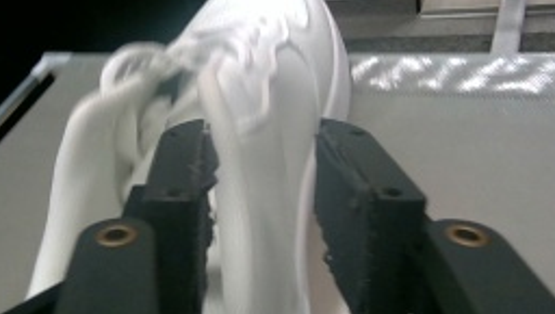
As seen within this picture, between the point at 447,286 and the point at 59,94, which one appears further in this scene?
the point at 59,94

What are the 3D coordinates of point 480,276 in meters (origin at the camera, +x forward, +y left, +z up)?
(0.065, -0.026, -0.015)

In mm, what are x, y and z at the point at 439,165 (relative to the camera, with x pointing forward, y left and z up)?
(223, -72, -3)

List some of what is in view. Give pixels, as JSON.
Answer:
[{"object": "white sneaker", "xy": [252, 120]}]

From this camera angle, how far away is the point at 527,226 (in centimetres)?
19.6

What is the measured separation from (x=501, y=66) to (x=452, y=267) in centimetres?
21.0

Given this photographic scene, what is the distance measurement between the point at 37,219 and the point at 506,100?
0.855ft

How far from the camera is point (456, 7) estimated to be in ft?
5.35

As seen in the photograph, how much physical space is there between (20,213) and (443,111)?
0.25 meters

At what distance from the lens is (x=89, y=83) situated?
355 mm

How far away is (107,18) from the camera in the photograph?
4.213ft

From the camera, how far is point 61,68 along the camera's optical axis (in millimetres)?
381

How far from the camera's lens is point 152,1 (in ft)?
4.50

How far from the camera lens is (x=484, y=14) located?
1578 millimetres

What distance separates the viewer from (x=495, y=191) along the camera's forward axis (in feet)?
0.69

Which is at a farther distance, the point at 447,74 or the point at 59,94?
the point at 59,94

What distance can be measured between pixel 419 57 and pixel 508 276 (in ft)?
0.71

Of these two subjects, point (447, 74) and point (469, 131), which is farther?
point (447, 74)
